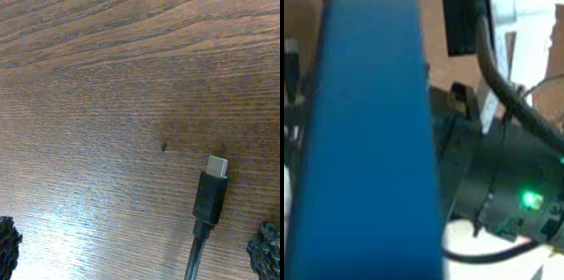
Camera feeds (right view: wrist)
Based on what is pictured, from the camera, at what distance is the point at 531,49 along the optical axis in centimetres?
62.9

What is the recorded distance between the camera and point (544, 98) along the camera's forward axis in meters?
0.79

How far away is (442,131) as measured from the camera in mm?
252

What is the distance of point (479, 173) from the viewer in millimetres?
273

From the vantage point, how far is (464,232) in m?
0.65

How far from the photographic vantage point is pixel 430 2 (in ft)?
1.49

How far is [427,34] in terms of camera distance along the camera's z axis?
1.508ft

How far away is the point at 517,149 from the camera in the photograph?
10.89 inches

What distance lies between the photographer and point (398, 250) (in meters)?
0.07
